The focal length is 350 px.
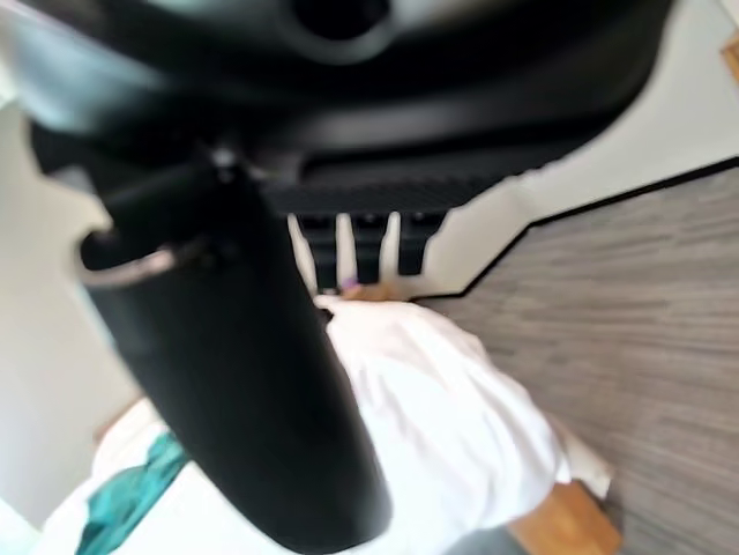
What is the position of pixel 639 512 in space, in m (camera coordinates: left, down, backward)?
(-0.544, 0.449, -0.698)

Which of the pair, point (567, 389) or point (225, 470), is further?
point (567, 389)

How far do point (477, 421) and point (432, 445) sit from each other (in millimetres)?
76

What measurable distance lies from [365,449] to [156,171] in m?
0.080

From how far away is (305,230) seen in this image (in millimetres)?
111

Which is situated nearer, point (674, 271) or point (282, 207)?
point (282, 207)

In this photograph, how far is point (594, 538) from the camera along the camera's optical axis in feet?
2.201

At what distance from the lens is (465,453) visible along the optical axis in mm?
505

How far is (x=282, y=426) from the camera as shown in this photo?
74mm

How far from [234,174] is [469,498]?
0.594 m

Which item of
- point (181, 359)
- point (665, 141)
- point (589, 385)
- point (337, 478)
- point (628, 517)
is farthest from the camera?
point (665, 141)

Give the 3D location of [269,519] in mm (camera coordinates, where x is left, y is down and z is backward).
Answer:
(25, 59, -90)

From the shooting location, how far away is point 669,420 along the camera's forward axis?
2.544 feet

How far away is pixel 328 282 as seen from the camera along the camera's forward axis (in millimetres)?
143

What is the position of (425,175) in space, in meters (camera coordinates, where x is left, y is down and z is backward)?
(-0.010, -0.020, -0.061)

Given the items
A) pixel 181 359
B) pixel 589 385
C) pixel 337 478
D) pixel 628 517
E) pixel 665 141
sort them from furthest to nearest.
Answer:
pixel 665 141 > pixel 589 385 > pixel 628 517 > pixel 337 478 > pixel 181 359

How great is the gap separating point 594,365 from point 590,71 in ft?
3.887

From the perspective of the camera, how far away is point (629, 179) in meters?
1.571

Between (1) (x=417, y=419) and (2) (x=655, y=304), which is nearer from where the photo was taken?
(1) (x=417, y=419)

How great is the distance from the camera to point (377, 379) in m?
0.495

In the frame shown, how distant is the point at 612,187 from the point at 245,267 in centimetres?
203.1

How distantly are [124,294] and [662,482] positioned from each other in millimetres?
986

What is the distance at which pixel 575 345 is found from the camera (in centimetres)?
112.4
